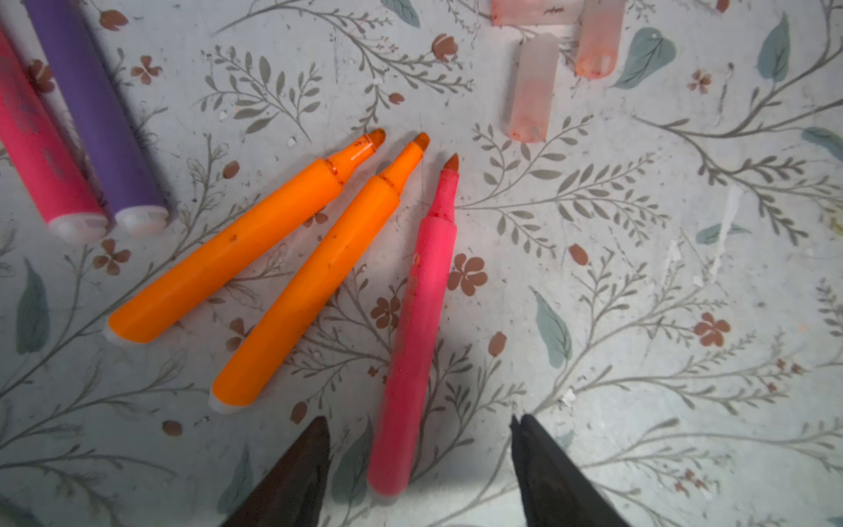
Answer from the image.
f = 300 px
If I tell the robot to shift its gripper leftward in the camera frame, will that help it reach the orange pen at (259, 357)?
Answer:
yes
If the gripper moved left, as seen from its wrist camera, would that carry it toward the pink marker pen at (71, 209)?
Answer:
yes
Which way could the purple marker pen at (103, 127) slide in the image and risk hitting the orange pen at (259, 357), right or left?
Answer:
right
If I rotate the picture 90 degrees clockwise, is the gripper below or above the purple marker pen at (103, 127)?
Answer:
below
